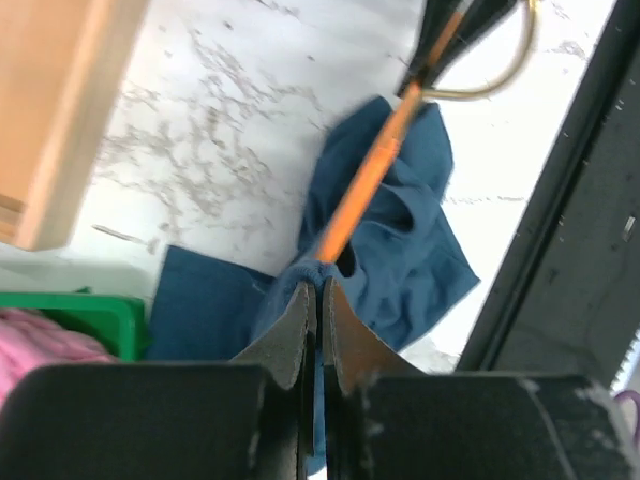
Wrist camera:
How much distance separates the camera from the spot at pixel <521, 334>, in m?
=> about 0.400 m
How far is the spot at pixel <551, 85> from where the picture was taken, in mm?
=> about 381 mm
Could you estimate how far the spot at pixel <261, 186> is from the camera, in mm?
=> about 387 mm
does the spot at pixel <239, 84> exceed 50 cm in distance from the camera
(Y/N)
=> N
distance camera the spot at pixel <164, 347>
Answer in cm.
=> about 39.4 cm
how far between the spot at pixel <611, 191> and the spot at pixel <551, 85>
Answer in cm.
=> about 11.5 cm
